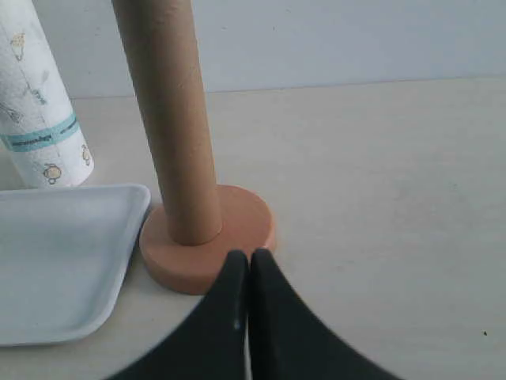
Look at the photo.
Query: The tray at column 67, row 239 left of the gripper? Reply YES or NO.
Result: YES
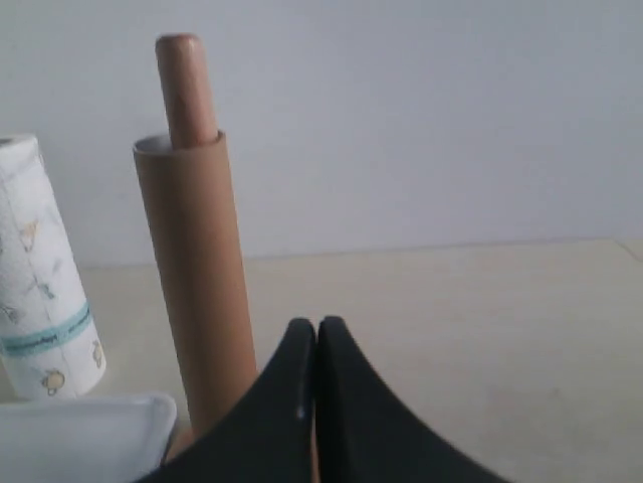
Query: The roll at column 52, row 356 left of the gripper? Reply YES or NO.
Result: YES
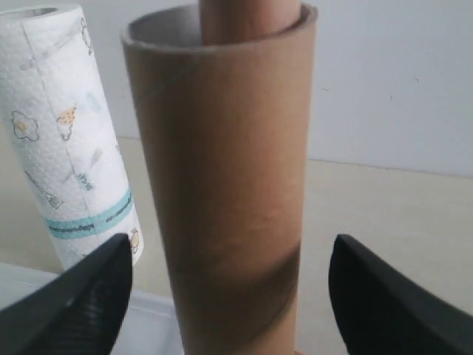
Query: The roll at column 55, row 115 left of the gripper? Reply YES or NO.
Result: YES
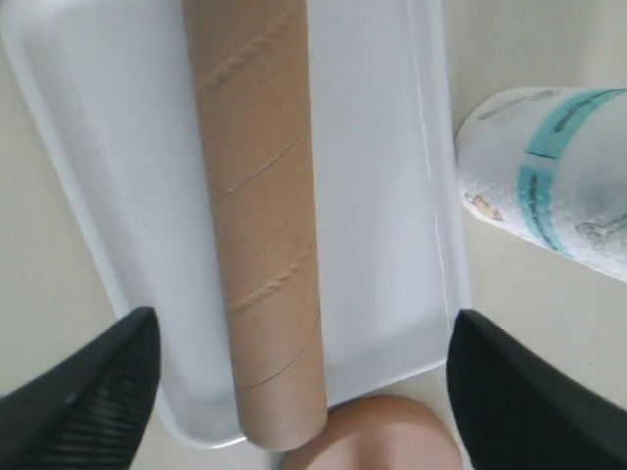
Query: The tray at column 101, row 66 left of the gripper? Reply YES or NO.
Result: YES
